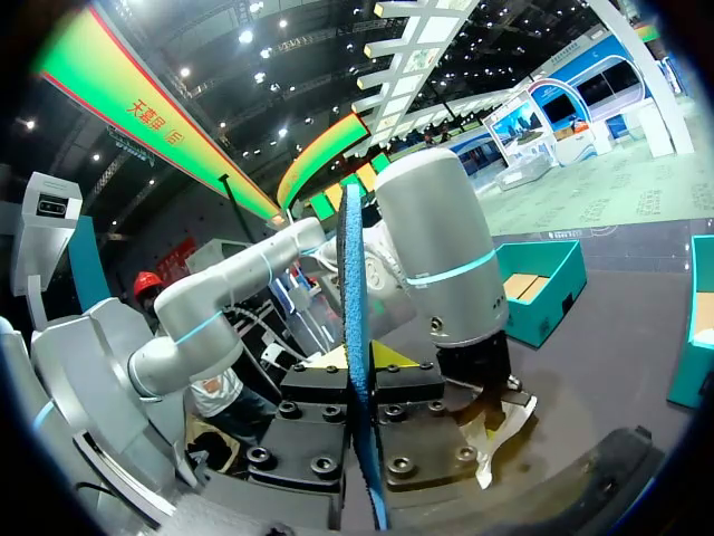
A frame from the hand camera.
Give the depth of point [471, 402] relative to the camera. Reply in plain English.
Looking through the camera, point [471, 402] is about 19.4 centimeters away.

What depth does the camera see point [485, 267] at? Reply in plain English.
Relative to the camera, point [485, 267] sits at a depth of 19.4 centimeters.

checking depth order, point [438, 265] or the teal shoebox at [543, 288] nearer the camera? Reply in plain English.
In this photo, of point [438, 265] and the teal shoebox at [543, 288], the one closer to the camera is point [438, 265].

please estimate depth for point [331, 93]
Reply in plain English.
The z-distance from the camera to point [331, 93] is 584.4 centimeters.

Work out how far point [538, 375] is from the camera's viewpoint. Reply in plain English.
The estimated depth of point [538, 375] from the camera is 36.4 centimeters.

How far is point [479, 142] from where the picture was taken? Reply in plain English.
The depth of point [479, 142] is 696.5 centimeters.

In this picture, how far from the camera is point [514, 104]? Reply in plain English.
Point [514, 104] has a depth from the camera of 464.0 centimeters.

